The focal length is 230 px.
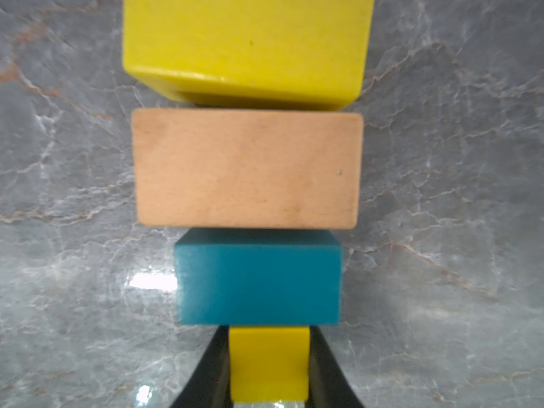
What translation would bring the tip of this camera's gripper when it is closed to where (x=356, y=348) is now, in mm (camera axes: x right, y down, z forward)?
(39, 10, 5)

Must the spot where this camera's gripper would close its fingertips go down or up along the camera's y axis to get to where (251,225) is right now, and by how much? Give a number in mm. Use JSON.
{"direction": "up", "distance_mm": 43}

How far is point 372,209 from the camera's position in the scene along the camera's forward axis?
92mm

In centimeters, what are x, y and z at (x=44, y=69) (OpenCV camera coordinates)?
(-8.2, -4.5, 7.8)

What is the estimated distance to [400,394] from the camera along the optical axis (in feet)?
0.350

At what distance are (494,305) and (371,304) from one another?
53 mm

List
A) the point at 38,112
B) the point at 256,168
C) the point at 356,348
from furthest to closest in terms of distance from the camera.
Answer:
the point at 356,348 → the point at 38,112 → the point at 256,168

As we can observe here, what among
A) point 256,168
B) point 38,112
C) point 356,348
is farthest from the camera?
point 356,348

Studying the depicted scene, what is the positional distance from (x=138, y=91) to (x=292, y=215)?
70 millimetres

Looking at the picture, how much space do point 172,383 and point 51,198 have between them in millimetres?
87

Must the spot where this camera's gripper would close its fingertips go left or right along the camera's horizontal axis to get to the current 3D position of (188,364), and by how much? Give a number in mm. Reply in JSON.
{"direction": "left", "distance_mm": 34}

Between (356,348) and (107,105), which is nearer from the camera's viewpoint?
(107,105)

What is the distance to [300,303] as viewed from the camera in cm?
6.9

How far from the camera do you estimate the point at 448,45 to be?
0.083 meters

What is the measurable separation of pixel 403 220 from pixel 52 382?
0.161 metres

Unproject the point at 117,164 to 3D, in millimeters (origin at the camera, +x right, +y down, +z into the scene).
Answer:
(-58, -14, 85)

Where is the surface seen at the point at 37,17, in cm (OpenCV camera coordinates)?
(-8.2, -6.0, 7.6)

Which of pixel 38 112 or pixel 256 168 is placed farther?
pixel 38 112

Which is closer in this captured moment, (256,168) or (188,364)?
(256,168)

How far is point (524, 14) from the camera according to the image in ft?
0.272

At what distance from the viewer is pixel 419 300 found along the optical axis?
0.326 ft

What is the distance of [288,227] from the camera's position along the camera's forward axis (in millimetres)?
61

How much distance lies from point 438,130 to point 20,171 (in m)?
0.159

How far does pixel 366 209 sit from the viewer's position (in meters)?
0.092

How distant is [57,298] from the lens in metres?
0.092

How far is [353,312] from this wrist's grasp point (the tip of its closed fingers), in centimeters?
3.7
